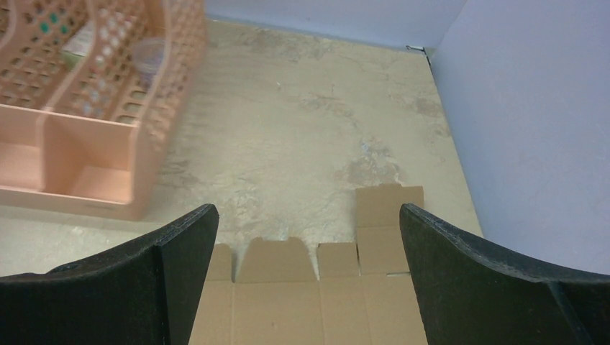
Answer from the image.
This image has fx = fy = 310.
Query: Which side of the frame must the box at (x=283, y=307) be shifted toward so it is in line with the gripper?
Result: right
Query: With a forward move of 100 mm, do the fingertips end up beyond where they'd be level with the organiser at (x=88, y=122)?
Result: no
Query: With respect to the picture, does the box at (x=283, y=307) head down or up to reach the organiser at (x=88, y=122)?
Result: up
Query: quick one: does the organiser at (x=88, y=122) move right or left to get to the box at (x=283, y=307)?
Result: right
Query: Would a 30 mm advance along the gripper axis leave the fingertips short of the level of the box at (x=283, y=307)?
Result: no
